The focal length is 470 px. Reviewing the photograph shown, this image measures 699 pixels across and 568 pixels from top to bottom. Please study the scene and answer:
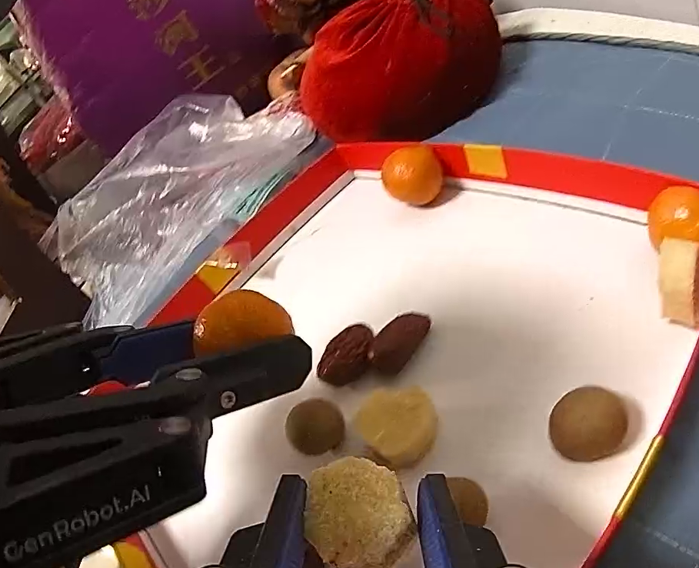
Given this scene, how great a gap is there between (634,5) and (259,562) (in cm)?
45.4

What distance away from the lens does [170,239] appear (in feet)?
1.221

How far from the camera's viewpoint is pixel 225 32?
464mm

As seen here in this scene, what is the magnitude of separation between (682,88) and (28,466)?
13.90 inches

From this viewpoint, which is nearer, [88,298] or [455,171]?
[455,171]

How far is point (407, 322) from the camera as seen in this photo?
0.631ft

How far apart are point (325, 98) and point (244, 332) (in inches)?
9.91

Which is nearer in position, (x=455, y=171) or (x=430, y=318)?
(x=430, y=318)

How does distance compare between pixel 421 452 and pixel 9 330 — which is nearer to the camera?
pixel 421 452

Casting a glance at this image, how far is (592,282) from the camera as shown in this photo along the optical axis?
0.177 metres

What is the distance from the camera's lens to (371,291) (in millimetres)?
240

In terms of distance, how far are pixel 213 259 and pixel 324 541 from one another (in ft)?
0.723

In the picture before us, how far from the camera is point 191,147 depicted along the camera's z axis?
386 mm

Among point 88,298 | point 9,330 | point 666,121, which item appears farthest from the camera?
point 88,298

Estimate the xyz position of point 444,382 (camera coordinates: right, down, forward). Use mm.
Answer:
(37, 38, 179)

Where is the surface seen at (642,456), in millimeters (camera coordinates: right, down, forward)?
(93, 51, 121)

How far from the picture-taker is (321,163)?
0.328 m

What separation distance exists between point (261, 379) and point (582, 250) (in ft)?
0.483

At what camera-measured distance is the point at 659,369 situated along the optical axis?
0.452 feet

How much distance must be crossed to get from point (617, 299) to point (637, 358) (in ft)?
0.095

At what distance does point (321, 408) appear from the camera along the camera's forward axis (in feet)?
0.578

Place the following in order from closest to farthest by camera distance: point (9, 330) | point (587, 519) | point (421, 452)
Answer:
1. point (587, 519)
2. point (421, 452)
3. point (9, 330)

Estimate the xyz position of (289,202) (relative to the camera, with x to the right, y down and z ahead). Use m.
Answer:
(-0.041, -0.057, 0.320)
